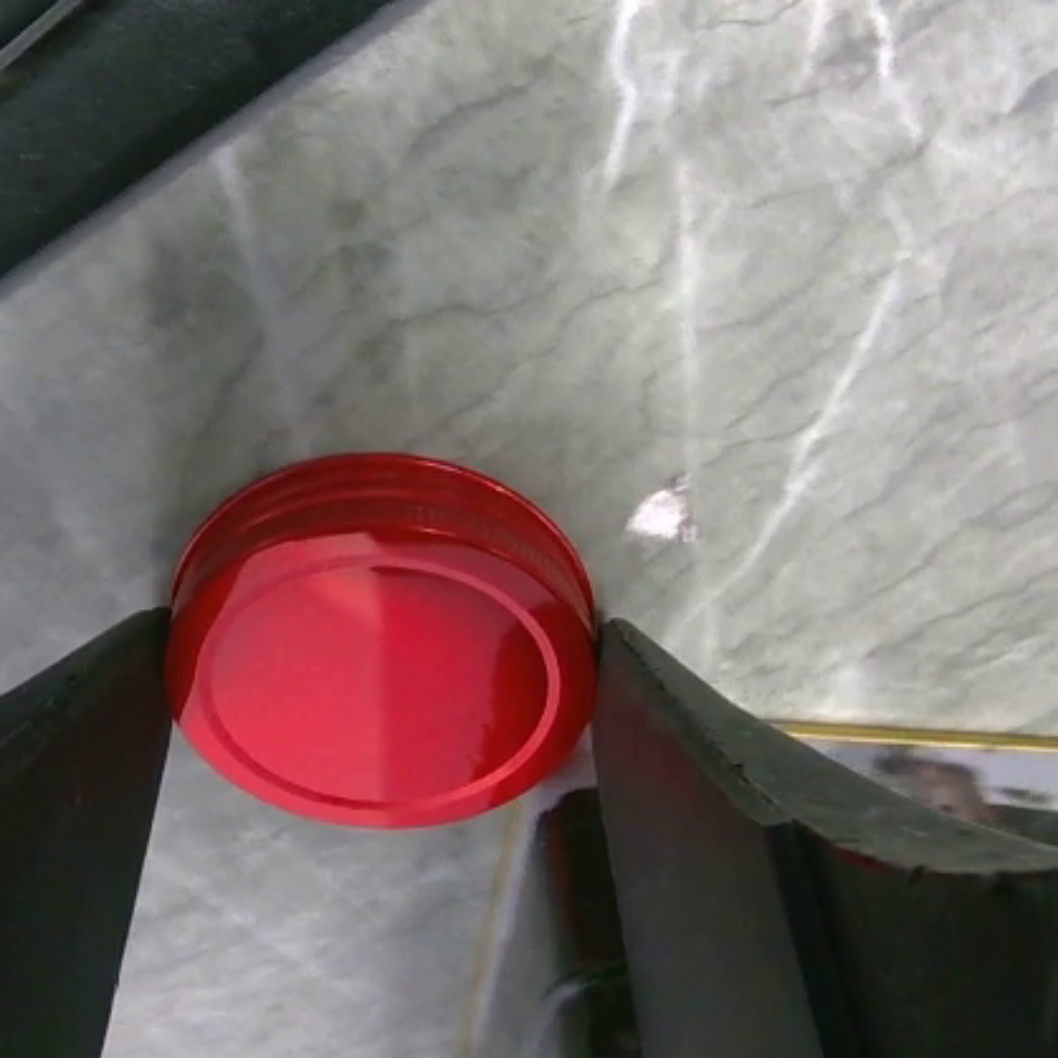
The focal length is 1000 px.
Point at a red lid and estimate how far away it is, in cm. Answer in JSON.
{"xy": [385, 661], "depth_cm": 13.6}
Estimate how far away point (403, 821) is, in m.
0.156
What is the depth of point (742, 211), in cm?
11.5
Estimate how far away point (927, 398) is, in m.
0.129
